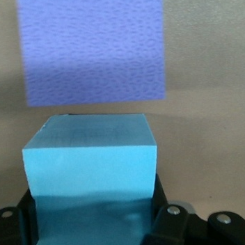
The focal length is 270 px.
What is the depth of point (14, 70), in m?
0.171
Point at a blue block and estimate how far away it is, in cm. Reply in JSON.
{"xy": [91, 165], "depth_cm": 12.1}
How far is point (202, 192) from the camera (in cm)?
18.2
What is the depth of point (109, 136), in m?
0.130
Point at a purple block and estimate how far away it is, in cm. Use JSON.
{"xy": [91, 29], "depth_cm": 10.9}
